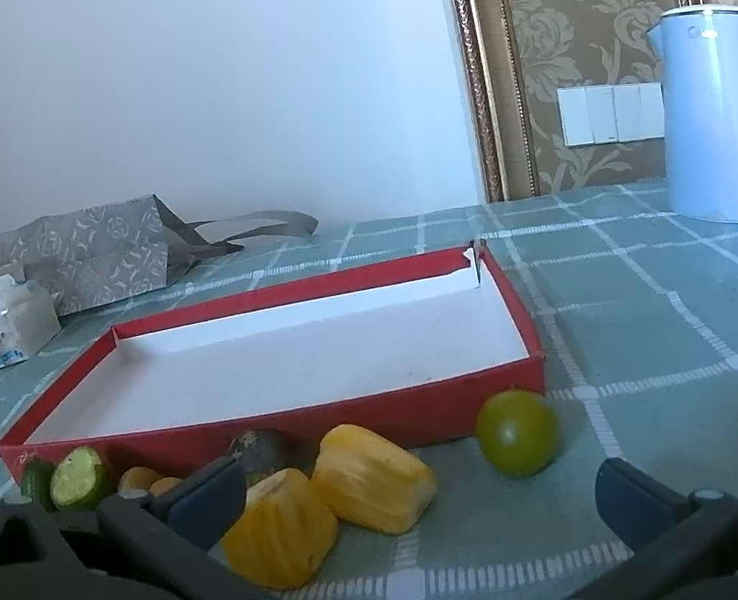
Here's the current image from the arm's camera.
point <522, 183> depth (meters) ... 0.758
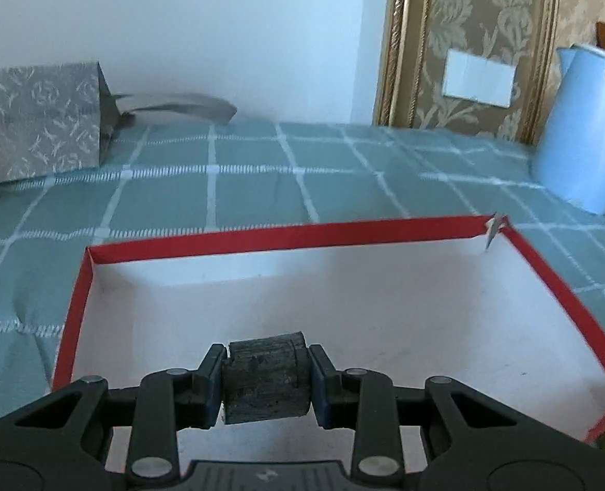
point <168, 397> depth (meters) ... 0.081
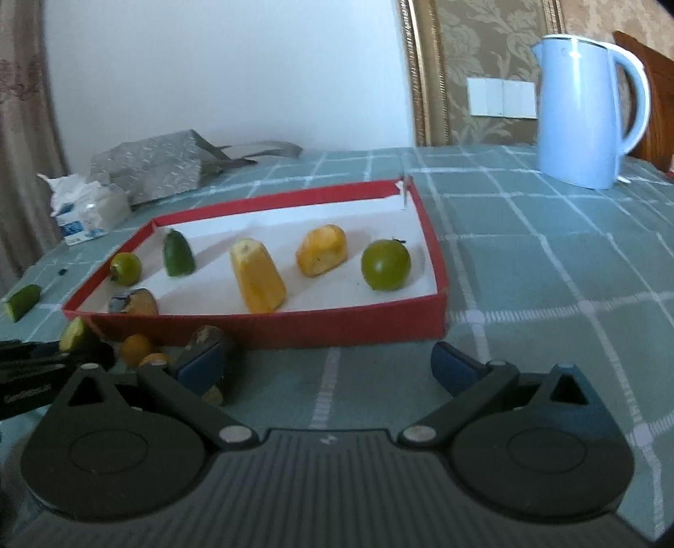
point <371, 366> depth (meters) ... 0.171
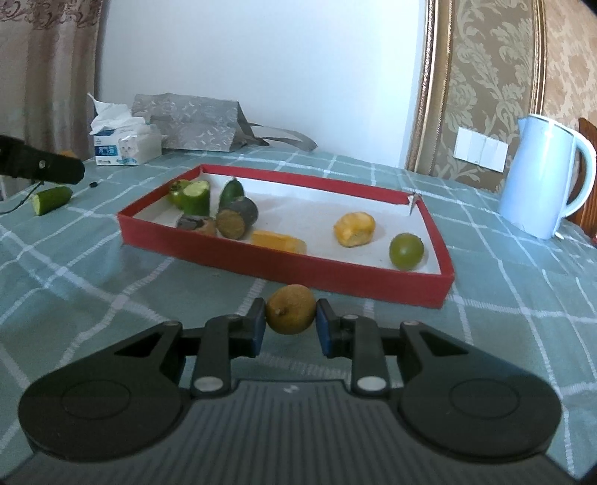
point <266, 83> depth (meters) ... 0.775
